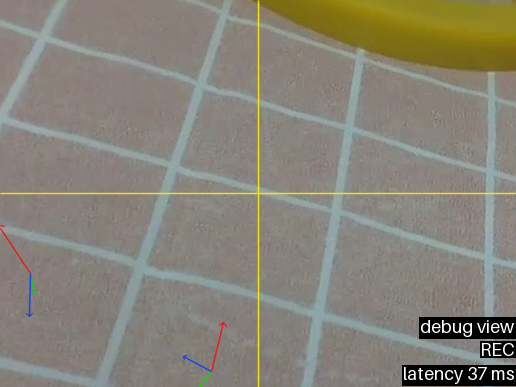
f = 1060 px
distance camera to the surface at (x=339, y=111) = 32.7 cm
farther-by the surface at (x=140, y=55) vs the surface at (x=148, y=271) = 5.8 cm
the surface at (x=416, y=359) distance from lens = 26.4 cm
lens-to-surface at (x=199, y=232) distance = 27.6 cm
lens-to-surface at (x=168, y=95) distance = 31.0 cm
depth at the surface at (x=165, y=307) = 25.5 cm
